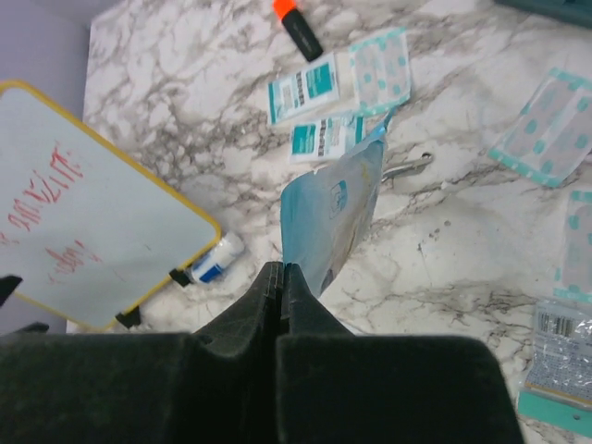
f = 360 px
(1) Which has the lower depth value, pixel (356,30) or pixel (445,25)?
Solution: Pixel (445,25)
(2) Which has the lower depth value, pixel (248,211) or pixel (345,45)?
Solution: Pixel (345,45)
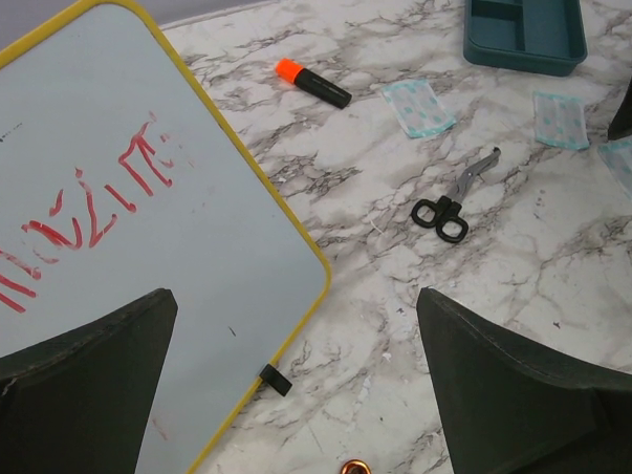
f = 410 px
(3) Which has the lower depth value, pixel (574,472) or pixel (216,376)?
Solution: Pixel (574,472)
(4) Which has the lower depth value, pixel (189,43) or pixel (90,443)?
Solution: Pixel (90,443)
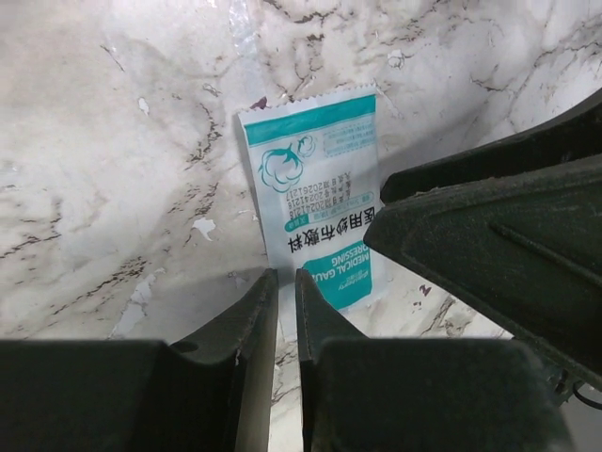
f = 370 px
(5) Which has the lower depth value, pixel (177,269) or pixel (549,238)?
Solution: Pixel (549,238)
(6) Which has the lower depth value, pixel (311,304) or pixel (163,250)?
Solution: Pixel (311,304)
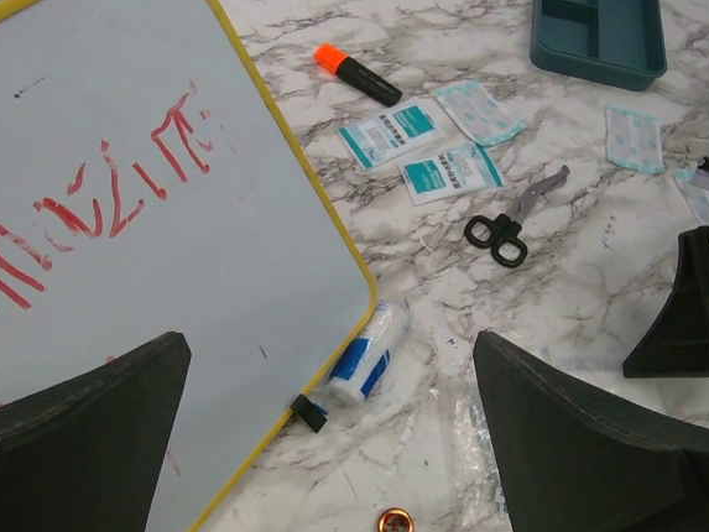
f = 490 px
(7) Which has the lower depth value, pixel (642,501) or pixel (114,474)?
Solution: Pixel (642,501)
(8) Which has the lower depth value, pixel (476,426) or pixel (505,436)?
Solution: Pixel (505,436)
